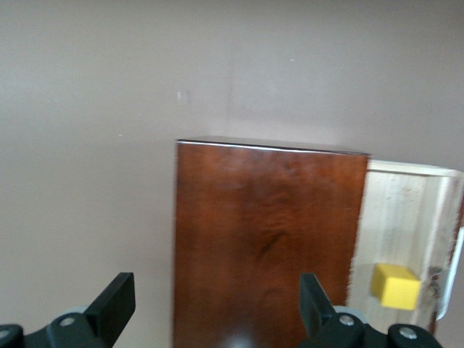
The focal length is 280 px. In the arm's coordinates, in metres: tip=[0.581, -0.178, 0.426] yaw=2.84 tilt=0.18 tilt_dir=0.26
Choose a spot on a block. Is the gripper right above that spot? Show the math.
Block: pixel (396, 286)
Spot straight below the gripper: (251, 192)
Gap right in the picture ≈ 0.216 m
Gap up in the picture ≈ -0.155 m
Picture right, in the arm's axes = (cos(yaw), sin(yaw)) = (cos(2.84), sin(2.84)) = (-0.955, 0.297)
Picture up, in the arm's axes = (-sin(yaw), cos(yaw)) = (-0.297, -0.955)
Move = gap right × picture right + gap up × picture up = 0.216 × (-0.955, 0.297) + (-0.155) × (-0.297, -0.955) = (-0.160, 0.212) m
New position = tip + move = (0.581, -0.178) + (-0.160, 0.212) = (0.421, 0.034) m
Length of the move = √((-0.160)² + 0.212²) = 0.266 m
Lined up (within 0.02 m)? 0.266 ≥ 0.02, so no
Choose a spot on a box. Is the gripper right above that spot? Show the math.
Box: pixel (268, 218)
Spot straight below the gripper: (251, 192)
Gap right in the picture ≈ 0.023 m
Gap up in the picture ≈ -0.037 m
Picture right, in the arm's axes = (cos(yaw), sin(yaw)) = (cos(2.84), sin(2.84)) = (-0.955, 0.297)
Picture up, in the arm's axes = (-sin(yaw), cos(yaw)) = (-0.297, -0.955)
Move = gap right × picture right + gap up × picture up = 0.023 × (-0.955, 0.297) + (-0.037) × (-0.297, -0.955) = (-0.011, 0.042) m
New position = tip + move = (0.581, -0.178) + (-0.011, 0.042) = (0.570, -0.136) m
Length of the move = √((-0.011)² + 0.042²) = 0.043 m
Lined up (within 0.02 m)? 0.043 ≥ 0.02, so no
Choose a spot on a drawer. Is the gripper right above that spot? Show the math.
Drawer: pixel (395, 218)
Spot straight below the gripper: (251, 192)
Gap right in the picture ≈ 0.236 m
Gap up in the picture ≈ -0.071 m
Picture right, in the arm's axes = (cos(yaw), sin(yaw)) = (cos(2.84), sin(2.84)) = (-0.955, 0.297)
Picture up, in the arm's axes = (-sin(yaw), cos(yaw)) = (-0.297, -0.955)
Move = gap right × picture right + gap up × picture up = 0.236 × (-0.955, 0.297) + (-0.071) × (-0.297, -0.955) = (-0.204, 0.138) m
New position = tip + move = (0.581, -0.178) + (-0.204, 0.138) = (0.377, -0.040) m
Length of the move = √((-0.204)² + 0.138²) = 0.246 m
Lined up (within 0.02 m)? 0.246 ≥ 0.02, so no
